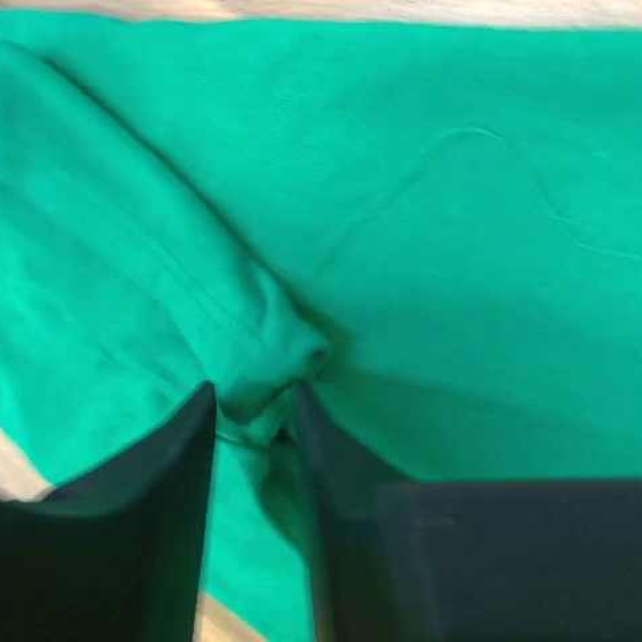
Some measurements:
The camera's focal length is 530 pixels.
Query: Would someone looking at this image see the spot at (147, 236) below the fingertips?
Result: no
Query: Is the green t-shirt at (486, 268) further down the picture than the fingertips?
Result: no
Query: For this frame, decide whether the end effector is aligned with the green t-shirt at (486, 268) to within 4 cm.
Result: no
